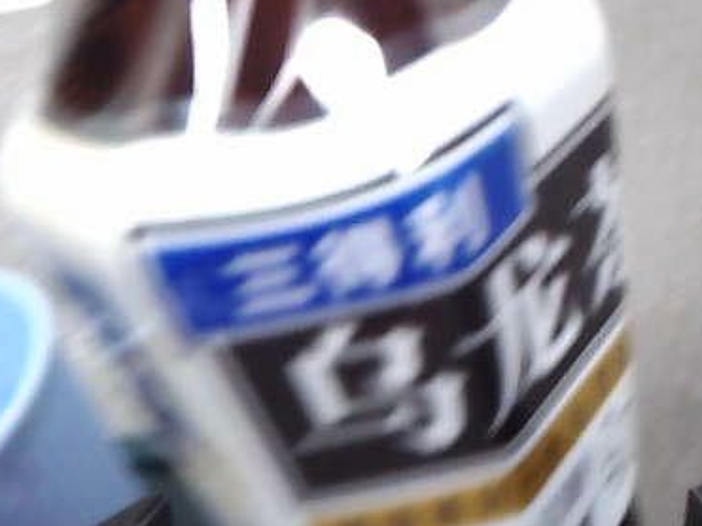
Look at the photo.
How far must the arm move sideways so the gripper is aligned with the bottle at pixel (375, 299)?
Answer: 6 mm to the left
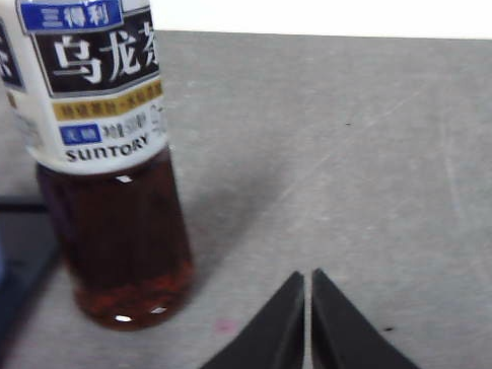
How far must the arm move sideways so the gripper is aligned with the dark bottle at pixel (99, 137)?
Answer: 82 mm to the left
